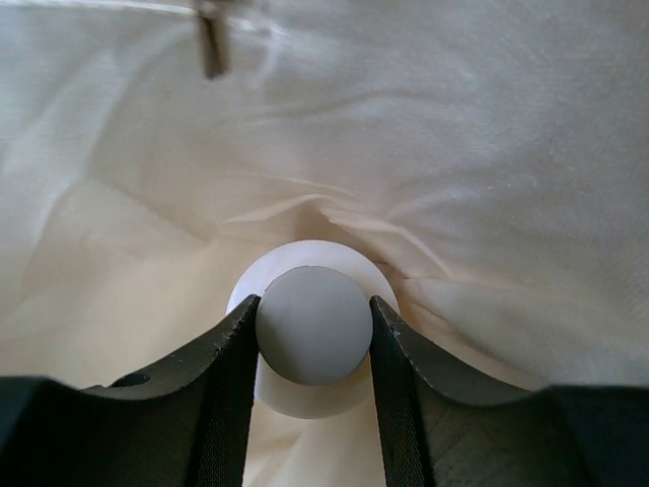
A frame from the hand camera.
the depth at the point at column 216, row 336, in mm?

101mm.

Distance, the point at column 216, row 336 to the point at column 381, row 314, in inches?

2.0in.

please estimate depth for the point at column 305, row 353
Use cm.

12.6cm.

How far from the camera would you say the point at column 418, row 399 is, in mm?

76mm.

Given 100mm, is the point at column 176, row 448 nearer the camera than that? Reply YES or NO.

YES.

